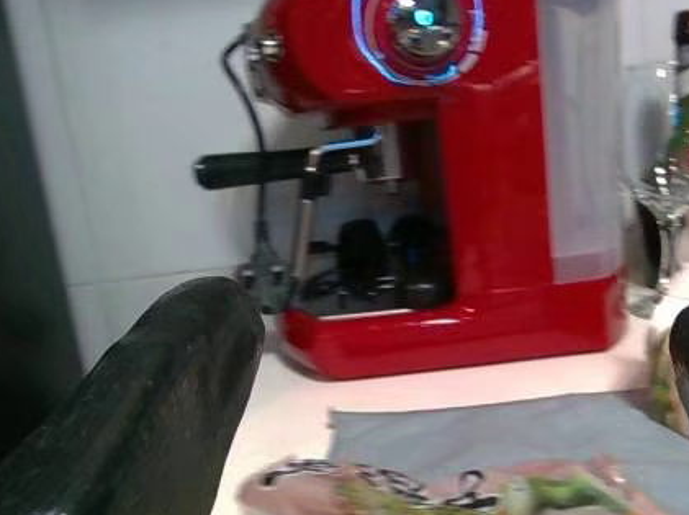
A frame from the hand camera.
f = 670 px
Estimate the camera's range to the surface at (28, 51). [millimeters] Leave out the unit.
663
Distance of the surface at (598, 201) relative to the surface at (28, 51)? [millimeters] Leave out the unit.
544
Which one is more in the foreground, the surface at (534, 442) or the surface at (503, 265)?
surface at (534, 442)
